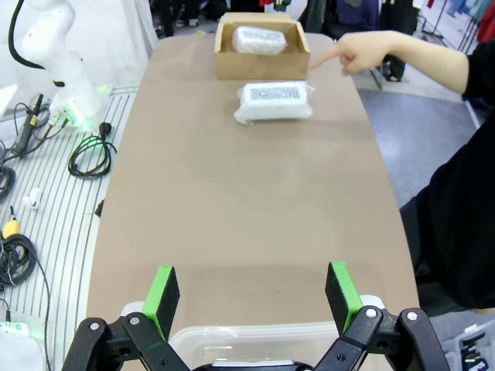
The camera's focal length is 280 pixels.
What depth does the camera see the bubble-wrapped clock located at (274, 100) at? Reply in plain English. Its depth is about 589 mm.
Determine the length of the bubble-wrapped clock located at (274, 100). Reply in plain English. My estimate is 151 mm.
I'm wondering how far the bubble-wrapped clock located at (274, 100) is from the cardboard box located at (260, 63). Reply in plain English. Best guess: 154 mm.
